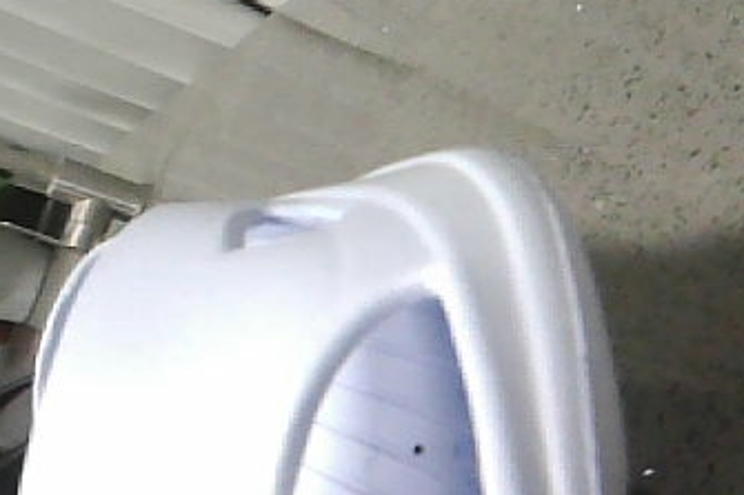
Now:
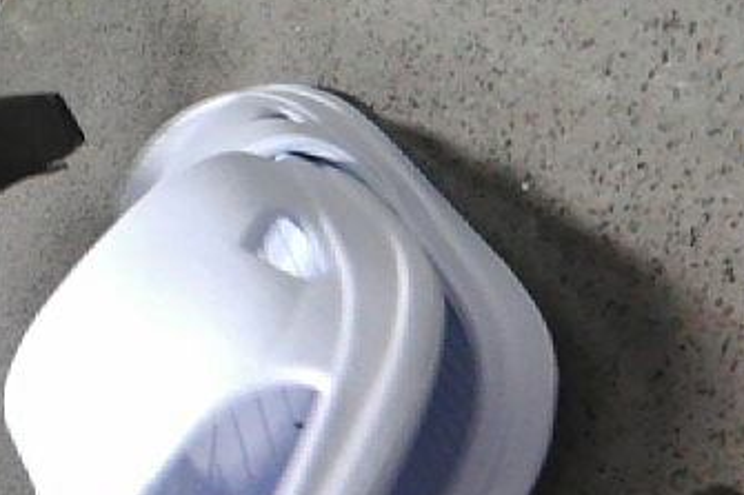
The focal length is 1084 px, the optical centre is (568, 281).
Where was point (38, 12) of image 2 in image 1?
hidden
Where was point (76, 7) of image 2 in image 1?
hidden
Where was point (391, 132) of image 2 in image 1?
hidden
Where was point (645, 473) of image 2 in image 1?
out of view
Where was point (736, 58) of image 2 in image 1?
out of view
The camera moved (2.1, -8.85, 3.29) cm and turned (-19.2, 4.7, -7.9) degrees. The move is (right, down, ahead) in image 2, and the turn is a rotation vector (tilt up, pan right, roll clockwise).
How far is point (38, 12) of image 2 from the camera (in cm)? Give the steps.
Match in image 1: hidden, so can't triangulate
Estimated depth ≈ 70.0 cm
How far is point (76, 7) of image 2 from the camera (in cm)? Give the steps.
Match in image 1: hidden, so can't triangulate
Estimated depth ≈ 64.2 cm
